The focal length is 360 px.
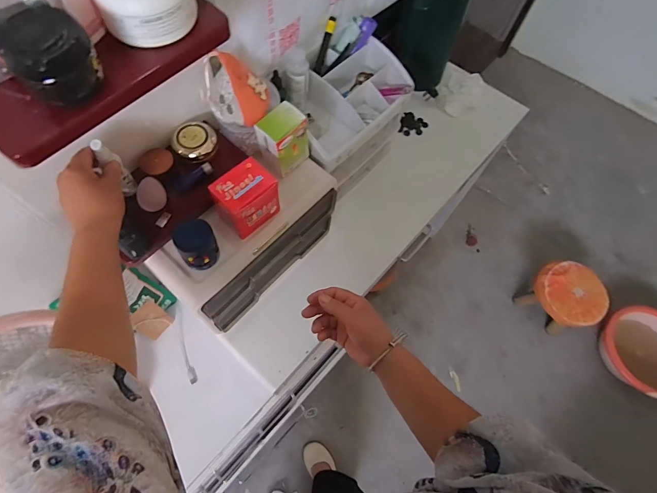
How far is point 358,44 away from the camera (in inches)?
28.77

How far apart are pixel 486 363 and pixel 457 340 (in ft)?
0.42

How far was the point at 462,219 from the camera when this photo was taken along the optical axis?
1.64 metres

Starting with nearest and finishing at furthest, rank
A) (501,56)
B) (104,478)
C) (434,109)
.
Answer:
(104,478), (434,109), (501,56)

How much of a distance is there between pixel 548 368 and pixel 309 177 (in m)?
1.29

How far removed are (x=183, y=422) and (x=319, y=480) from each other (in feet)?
2.00

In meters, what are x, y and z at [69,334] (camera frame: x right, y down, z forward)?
(-0.243, 0.082, 0.324)

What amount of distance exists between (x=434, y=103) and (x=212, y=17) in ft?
2.40

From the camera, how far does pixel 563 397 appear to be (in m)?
1.37

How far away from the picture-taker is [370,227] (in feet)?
3.81

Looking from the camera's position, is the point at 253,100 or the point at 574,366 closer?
the point at 253,100

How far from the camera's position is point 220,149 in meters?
0.61

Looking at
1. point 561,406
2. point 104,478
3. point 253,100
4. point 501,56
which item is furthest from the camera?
point 501,56

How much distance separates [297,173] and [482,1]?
132.3 centimetres

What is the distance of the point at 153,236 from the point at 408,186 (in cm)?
76.8

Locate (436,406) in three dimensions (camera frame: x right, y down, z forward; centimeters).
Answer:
(13.2, 19.7, 44.4)

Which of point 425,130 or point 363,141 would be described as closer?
point 363,141

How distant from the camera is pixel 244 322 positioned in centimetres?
71.7

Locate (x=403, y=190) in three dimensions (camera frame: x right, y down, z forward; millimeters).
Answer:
(223, -167, 1099)

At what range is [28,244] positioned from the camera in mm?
540

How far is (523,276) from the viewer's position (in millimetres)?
1626

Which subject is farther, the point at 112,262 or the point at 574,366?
the point at 574,366

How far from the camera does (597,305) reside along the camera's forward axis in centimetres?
131.9
